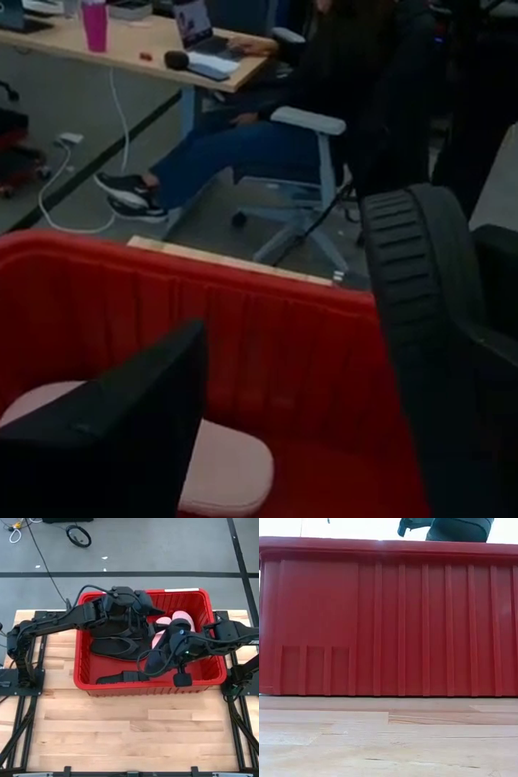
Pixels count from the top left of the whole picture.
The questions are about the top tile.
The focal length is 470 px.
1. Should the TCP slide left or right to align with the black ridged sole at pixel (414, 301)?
right
